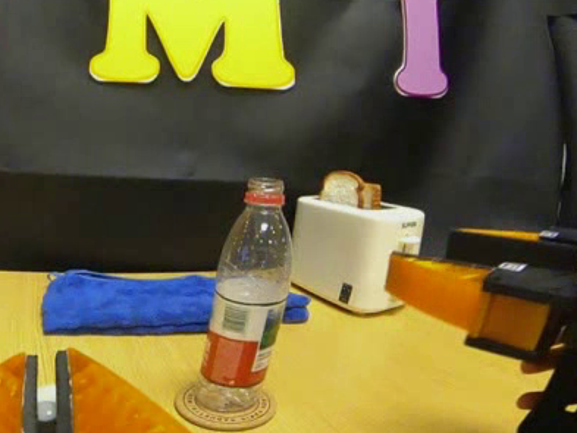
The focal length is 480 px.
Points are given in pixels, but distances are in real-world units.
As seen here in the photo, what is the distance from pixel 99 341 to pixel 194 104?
425mm

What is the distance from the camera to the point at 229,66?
702mm

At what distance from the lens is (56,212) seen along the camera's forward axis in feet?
2.028

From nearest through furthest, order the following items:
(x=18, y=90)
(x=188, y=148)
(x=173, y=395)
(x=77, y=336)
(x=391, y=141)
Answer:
(x=173, y=395) → (x=77, y=336) → (x=18, y=90) → (x=188, y=148) → (x=391, y=141)

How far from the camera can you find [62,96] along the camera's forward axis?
59.7cm

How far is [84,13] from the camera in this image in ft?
1.963

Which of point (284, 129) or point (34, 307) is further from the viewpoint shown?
point (284, 129)

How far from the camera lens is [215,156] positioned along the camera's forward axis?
71.2cm

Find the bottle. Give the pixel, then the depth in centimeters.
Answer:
(247, 306), 35.0 centimeters

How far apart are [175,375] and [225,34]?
1.864 feet

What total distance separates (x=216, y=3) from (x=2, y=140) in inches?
16.78

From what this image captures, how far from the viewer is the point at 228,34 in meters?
0.694

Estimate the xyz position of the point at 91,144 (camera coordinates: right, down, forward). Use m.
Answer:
(-0.285, -0.120, 0.624)

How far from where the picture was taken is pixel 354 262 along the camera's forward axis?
2.099 ft

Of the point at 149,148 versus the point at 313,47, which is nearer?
the point at 149,148

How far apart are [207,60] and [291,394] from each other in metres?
0.552

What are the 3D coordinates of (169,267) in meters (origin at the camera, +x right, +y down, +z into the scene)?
(-0.187, 0.094, 0.728)

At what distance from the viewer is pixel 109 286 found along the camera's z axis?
0.567 m
